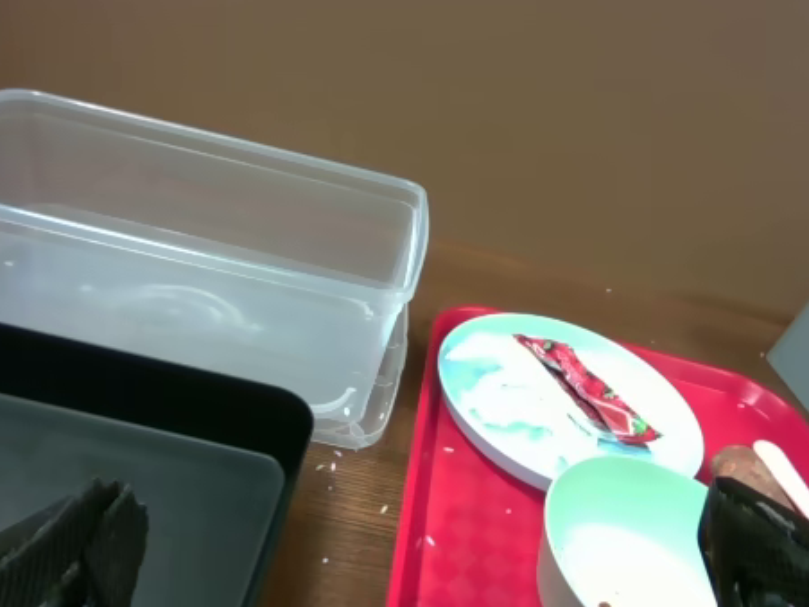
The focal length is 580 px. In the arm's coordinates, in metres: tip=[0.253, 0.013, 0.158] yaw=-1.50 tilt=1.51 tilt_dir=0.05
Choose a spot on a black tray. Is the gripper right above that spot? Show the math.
Black tray: at (61, 462)
Spot straight below the gripper: below the picture
Gap right in the picture ≈ -0.140 m
Gap up in the picture ≈ 0.141 m
Picture right, in the arm's axes = (cos(yaw), sin(yaw)) = (cos(-1.50), sin(-1.50)) = (0.071, -0.997)
Picture up, in the arm's axes = (-sin(yaw), cos(yaw)) = (0.997, 0.071)
Move = gap right × picture right + gap up × picture up = -0.140 × (0.071, -0.997) + 0.141 × (0.997, 0.071) = (0.131, 0.150) m
Target = tip + move = (0.253, 0.013) + (0.131, 0.150) = (0.384, 0.163) m
Length of the move = √(0.131² + 0.150²) = 0.199 m
Lined up (within 0.02 m)? 0.199 ≥ 0.02, so no
